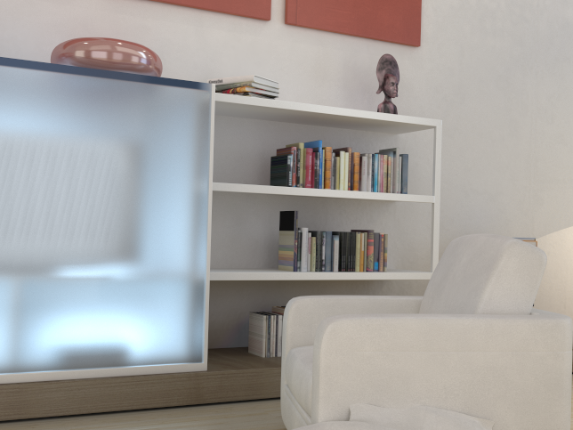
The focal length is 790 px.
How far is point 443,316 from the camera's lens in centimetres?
260

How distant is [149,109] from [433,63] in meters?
2.37

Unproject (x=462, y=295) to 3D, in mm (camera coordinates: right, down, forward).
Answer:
(651, 297, 2903)

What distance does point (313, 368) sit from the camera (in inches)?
103

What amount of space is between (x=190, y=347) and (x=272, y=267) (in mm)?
1088

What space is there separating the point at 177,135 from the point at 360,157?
1260mm

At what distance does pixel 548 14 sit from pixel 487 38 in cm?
65

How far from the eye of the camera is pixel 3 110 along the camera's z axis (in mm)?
3404

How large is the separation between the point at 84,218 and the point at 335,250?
1.52m

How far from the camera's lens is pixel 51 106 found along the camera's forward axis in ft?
11.5

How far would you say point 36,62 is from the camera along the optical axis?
137 inches

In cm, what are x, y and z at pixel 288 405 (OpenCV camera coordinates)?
(1, 76, 315)

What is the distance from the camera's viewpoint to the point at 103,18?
14.1ft

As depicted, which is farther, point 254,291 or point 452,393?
point 254,291

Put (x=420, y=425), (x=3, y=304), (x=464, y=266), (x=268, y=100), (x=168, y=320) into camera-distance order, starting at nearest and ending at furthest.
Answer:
(x=420, y=425)
(x=464, y=266)
(x=3, y=304)
(x=168, y=320)
(x=268, y=100)

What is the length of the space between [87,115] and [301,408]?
65.0 inches

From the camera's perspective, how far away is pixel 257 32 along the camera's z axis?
4726mm

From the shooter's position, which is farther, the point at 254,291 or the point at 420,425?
the point at 254,291

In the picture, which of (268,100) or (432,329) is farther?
(268,100)

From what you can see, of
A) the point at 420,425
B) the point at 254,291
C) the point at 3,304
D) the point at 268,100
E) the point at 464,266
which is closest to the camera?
the point at 420,425

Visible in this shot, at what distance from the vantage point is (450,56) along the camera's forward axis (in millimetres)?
5407

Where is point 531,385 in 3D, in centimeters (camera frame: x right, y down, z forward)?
(82, 57, 262)

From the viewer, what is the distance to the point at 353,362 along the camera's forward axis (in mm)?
2534
